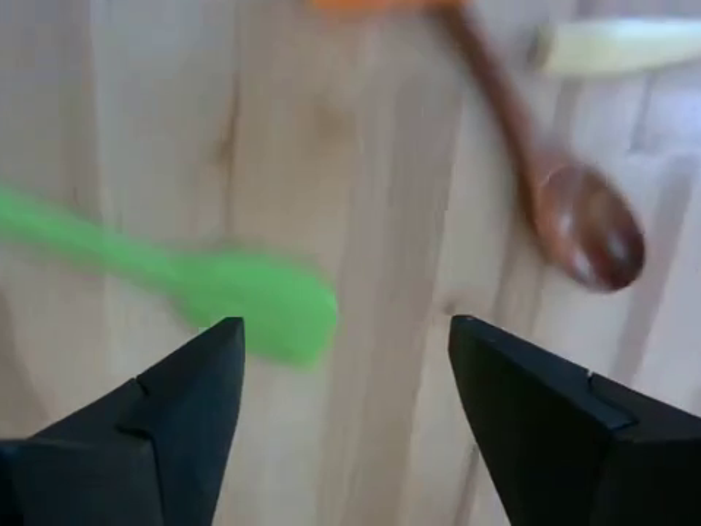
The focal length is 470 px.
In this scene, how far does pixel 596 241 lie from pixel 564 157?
0.043 meters

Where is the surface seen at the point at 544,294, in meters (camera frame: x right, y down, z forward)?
(0.091, 0.015, 0.233)

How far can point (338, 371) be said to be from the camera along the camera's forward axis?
20.9cm

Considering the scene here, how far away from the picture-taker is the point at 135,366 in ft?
0.588

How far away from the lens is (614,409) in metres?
0.068

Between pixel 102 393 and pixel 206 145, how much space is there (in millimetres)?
104

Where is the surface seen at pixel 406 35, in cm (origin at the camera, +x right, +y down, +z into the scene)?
(2.0, -8.3, 17.5)

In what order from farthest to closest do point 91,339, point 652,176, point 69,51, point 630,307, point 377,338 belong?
1. point 630,307
2. point 652,176
3. point 377,338
4. point 91,339
5. point 69,51

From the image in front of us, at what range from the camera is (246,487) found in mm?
212

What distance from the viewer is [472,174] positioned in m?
0.201

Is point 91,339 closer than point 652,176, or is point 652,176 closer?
point 91,339

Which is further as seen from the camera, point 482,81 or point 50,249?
point 482,81

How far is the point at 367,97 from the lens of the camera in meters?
0.177

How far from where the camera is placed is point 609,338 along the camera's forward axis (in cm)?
25.5

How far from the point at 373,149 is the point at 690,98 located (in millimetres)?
152

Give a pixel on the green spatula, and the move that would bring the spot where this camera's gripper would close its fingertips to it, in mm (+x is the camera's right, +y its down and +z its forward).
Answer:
(126, 256), offset (-83, -20, 56)

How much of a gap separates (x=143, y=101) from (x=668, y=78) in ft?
0.718

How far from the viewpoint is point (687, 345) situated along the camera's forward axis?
27.5 centimetres
